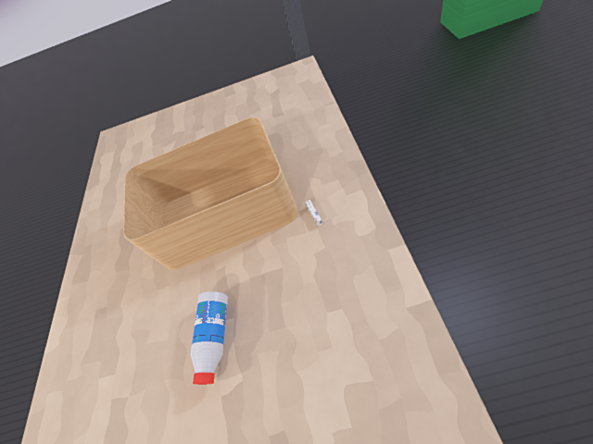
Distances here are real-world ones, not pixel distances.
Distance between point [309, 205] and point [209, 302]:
24.7 centimetres
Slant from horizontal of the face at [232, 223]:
90 degrees
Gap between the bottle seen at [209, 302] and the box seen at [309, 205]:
20.3 centimetres
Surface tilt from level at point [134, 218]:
90 degrees
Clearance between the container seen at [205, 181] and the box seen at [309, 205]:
1.9 centimetres
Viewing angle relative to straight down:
35 degrees
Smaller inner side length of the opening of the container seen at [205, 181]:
18.2 centimetres
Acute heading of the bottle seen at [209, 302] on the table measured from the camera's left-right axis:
88 degrees
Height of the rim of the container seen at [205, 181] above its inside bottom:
12.1 centimetres
